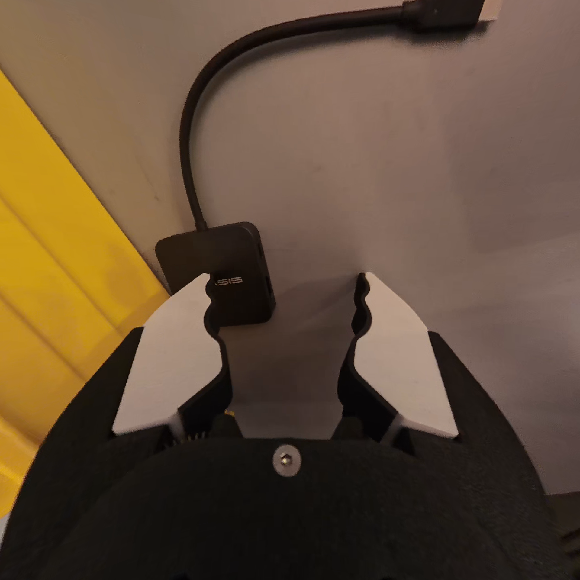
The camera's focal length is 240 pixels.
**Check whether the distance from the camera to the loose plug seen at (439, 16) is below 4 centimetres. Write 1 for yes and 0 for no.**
0

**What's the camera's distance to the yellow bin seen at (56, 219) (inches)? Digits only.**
4.5

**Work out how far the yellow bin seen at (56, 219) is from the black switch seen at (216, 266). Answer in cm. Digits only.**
7.5

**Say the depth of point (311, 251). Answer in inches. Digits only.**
5.5

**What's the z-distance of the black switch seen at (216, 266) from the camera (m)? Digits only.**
0.139

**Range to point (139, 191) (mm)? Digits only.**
140

